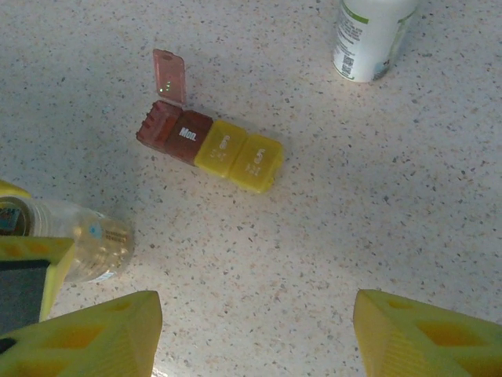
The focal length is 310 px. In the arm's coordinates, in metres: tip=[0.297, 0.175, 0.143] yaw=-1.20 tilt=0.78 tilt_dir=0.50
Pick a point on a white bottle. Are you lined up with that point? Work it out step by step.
White bottle: pixel (372, 27)
Spot straight below the gripper: (280, 296)
Gap right in the picture ≈ 0.068 m
Gap up in the picture ≈ 0.163 m
Picture right, in the arm's axes = (cos(yaw), sin(yaw)) = (cos(-1.20), sin(-1.20)) = (0.362, -0.932)
Picture up, in the arm's axes = (-sin(yaw), cos(yaw)) = (0.932, 0.362)
Move = gap right × picture right + gap up × picture up = 0.068 × (0.362, -0.932) + 0.163 × (0.932, 0.362) = (0.177, -0.004) m
New position = tip + move = (0.297, 0.175) + (0.177, -0.004) = (0.474, 0.171) m
Distance to move = √(0.177² + (-0.004)²) = 0.177 m
Lined up (within 0.02 m)? 0.177 ≥ 0.02, so no
